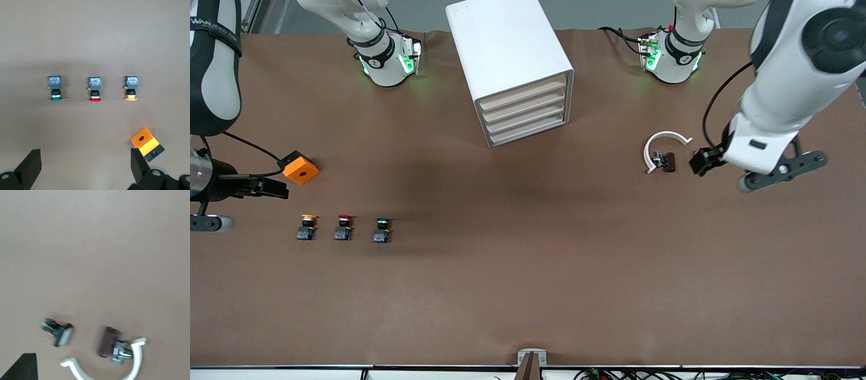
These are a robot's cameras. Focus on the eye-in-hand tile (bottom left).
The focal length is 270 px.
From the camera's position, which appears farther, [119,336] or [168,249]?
[119,336]

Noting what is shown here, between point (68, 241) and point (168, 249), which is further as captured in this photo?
point (68, 241)

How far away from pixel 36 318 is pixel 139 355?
252 mm

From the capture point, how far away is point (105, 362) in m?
0.618

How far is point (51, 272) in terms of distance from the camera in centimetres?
61.6

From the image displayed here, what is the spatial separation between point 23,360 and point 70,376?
0.532 meters

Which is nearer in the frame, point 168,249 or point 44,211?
point 168,249

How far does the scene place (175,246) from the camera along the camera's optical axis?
1.702 feet

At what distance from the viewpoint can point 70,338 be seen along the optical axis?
0.634 m

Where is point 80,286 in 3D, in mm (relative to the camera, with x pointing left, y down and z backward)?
(29, 3, -600)

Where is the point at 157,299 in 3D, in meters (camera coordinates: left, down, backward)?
(-0.131, 0.030, -0.552)

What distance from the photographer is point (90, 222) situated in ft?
1.851

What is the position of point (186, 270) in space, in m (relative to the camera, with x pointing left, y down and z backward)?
(-0.183, -0.030, -0.522)

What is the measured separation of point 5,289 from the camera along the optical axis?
660mm

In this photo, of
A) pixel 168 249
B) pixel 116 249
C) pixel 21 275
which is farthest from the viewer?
pixel 21 275

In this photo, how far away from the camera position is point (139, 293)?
1.842 feet

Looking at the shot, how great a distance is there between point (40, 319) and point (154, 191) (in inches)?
15.07

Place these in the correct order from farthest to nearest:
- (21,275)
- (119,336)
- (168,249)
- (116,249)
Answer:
(21,275), (119,336), (116,249), (168,249)

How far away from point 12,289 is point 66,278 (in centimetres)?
13.8

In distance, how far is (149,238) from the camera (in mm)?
532

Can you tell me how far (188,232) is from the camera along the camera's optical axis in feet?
1.659

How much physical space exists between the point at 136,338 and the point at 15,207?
0.392 metres

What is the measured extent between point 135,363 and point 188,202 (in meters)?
0.350
